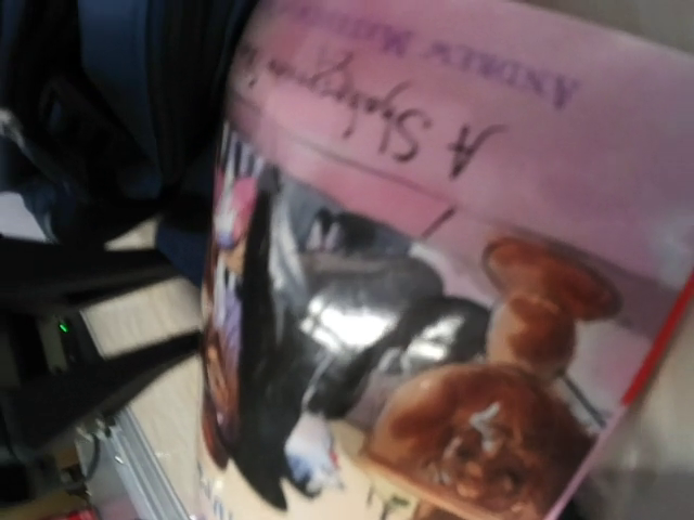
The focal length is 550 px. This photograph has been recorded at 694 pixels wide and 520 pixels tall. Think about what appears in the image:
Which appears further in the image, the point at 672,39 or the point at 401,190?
the point at 401,190

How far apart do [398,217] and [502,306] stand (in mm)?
22

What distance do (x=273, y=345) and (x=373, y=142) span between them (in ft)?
0.148

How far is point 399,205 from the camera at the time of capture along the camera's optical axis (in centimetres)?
8.9

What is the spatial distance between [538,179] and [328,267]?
39 mm

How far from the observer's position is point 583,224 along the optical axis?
7.3cm

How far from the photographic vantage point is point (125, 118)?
0.448 feet

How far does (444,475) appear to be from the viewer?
0.310ft

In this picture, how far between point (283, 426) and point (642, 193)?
0.082 meters

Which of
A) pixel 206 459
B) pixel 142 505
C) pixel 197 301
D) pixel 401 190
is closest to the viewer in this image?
pixel 401 190

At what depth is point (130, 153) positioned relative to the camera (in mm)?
160

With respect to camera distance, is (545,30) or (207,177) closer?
(545,30)

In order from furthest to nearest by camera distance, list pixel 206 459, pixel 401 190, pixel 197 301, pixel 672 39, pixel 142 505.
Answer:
1. pixel 142 505
2. pixel 197 301
3. pixel 206 459
4. pixel 401 190
5. pixel 672 39

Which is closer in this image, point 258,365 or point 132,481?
point 258,365

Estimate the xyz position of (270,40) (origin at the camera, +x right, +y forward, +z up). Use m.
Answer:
(-0.014, 0.103, 0.043)

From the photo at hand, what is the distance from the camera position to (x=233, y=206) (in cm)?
11.5

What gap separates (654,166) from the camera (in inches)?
2.70

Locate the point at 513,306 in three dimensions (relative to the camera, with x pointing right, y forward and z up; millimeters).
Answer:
(26, 82, -7)

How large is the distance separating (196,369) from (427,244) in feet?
0.607

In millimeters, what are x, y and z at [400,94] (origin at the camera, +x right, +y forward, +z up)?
(10, 89, 27)

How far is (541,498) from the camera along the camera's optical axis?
88 millimetres

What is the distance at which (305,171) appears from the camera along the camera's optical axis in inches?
3.81

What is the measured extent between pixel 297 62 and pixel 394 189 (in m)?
0.031
